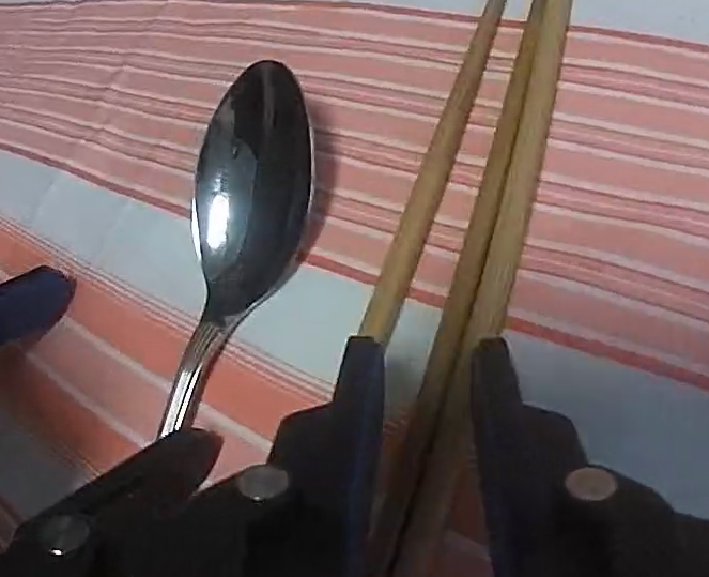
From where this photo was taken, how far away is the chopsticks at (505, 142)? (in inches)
The distance from the camera to the chopsticks at (505, 142) is 5.9 in.
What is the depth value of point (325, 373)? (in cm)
The z-distance from the camera to point (325, 373) is 15.1 cm.
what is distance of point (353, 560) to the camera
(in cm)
Looking through the camera, point (353, 560) is about 7.8 cm away.
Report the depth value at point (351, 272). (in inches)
Measured from the camera, point (351, 272) is 6.2 in away.
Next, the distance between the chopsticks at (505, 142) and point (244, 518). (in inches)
Between the chopsticks at (505, 142) and point (244, 518), the distance is 4.3 in.
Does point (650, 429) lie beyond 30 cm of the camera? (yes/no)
no
